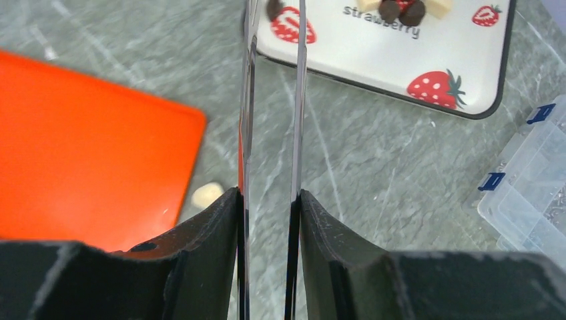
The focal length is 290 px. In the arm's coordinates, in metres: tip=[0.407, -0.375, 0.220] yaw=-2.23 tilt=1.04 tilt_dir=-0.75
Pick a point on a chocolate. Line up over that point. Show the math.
Chocolate: pixel (411, 17)
Going straight down, the gripper lands at: (252, 200)
Gap right in the image ≈ 0.200 m
Gap up in the image ≈ 0.243 m
Image right, in the arm's axes = (cos(yaw), sin(yaw)) = (cos(-2.23), sin(-2.23)) = (-0.612, -0.790)
Image up, in the arm's axes = (-sin(yaw), cos(yaw)) = (0.790, -0.612)
Move = gap right × image right + gap up × image up = 0.200 × (-0.612, -0.790) + 0.243 × (0.790, -0.612) = (0.070, -0.307) m
New position = tip + move = (0.407, -0.375) + (0.070, -0.307) = (0.477, -0.682) m
Length of the move = √(0.070² + (-0.307)²) = 0.315 m
Lined up before moving (within 0.02 m)? 0.315 ≥ 0.02, so no
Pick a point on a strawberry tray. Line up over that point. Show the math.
Strawberry tray: pixel (433, 63)
Going straight down, the gripper lands at: (252, 200)
Gap right in the image ≈ 0.238 m
Gap up in the image ≈ 0.187 m
Image right, in the arm's axes = (cos(yaw), sin(yaw)) = (cos(-2.23), sin(-2.23)) = (-0.612, -0.790)
Image up, in the arm's axes = (-sin(yaw), cos(yaw)) = (0.790, -0.612)
Move = gap right × image right + gap up × image up = 0.238 × (-0.612, -0.790) + 0.187 × (0.790, -0.612) = (0.002, -0.302) m
New position = tip + move = (0.407, -0.375) + (0.002, -0.302) = (0.409, -0.677) m
Length of the move = √(0.002² + (-0.302)²) = 0.302 m
Lined up before moving (within 0.02 m)? 0.302 ≥ 0.02, so no
